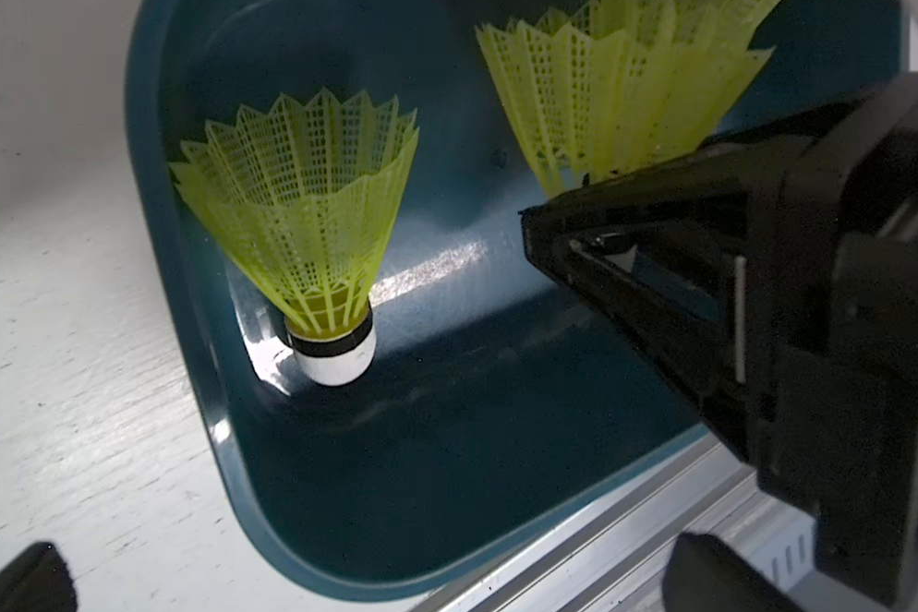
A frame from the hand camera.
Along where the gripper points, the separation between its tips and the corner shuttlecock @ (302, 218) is 0.068 m.
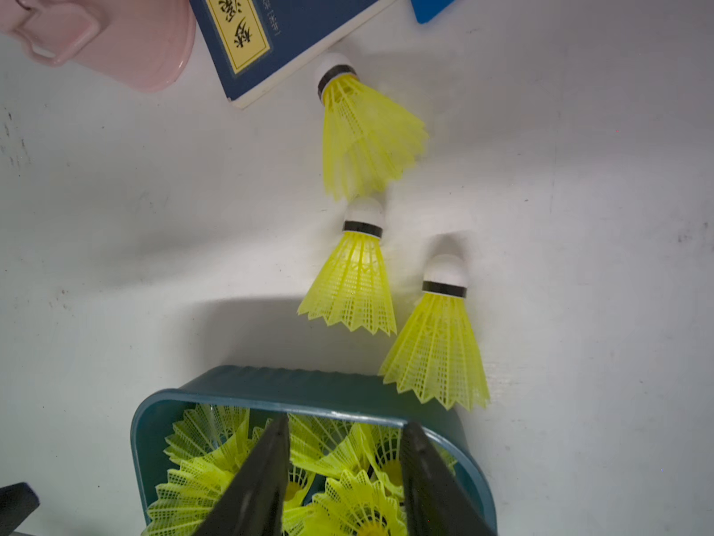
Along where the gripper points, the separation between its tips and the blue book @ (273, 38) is 0.178 m.
